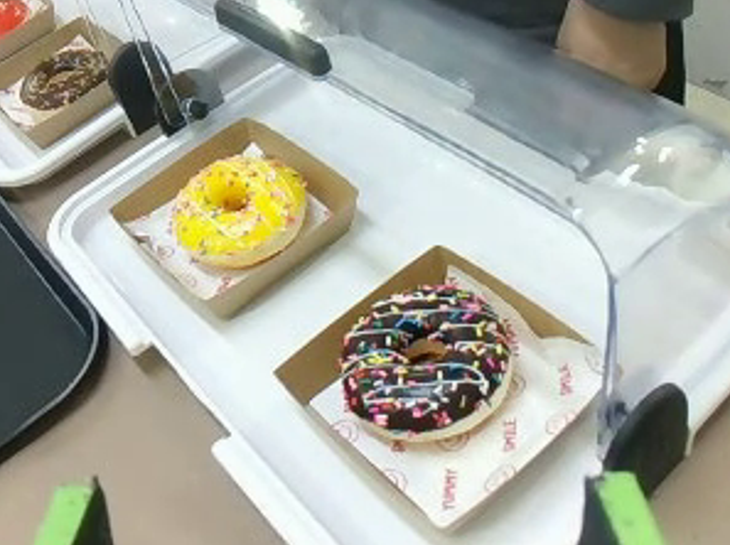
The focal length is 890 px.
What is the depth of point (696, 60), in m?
1.874
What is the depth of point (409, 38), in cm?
39.9
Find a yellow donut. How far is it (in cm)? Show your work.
Position in the image: (242, 207)
Edge pixels: (175, 213), (306, 213)
Size in the image = 306 - 175 = 131 px
True size ≈ 9.1 cm
Depth = focal length * true size / size in the image = 890 * 9.1 / 131 = 61.8 cm
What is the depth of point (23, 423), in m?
0.537
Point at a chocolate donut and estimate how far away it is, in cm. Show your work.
Position in the image: (426, 364)
Edge pixels: (343, 385), (507, 344)
Size in the image = sqrt((507 - 343)^2 + (385 - 344)^2) = 169 px
True size ≈ 8.9 cm
Depth = focal length * true size / size in the image = 890 * 8.9 / 169 = 46.9 cm
